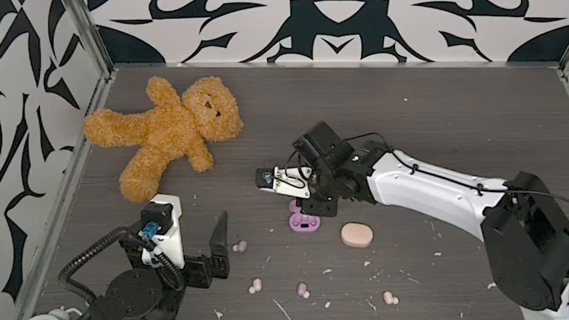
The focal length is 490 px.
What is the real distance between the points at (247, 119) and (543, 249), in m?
0.719
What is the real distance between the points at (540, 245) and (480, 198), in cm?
8.3
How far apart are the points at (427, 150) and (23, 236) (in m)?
0.841
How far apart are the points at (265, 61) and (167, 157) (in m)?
0.396
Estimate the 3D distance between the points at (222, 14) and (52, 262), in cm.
63.8
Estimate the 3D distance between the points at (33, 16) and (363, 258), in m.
0.803
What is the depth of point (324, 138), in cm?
73.5
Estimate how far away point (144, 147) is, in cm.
99.8
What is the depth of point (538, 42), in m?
1.244
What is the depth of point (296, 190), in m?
0.804
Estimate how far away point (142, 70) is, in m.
1.247
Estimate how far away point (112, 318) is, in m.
0.492
